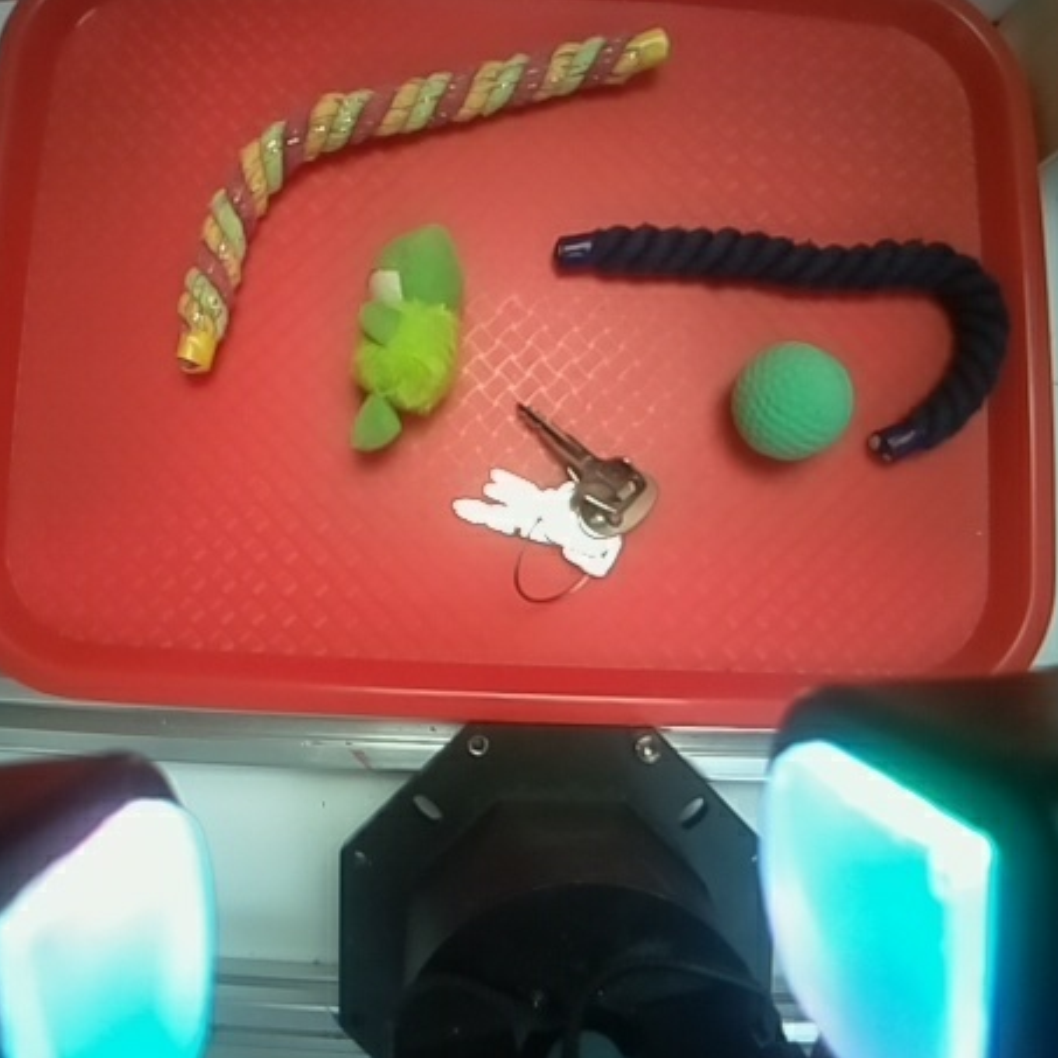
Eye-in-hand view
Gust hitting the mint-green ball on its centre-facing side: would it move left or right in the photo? right
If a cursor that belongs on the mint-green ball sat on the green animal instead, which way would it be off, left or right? left
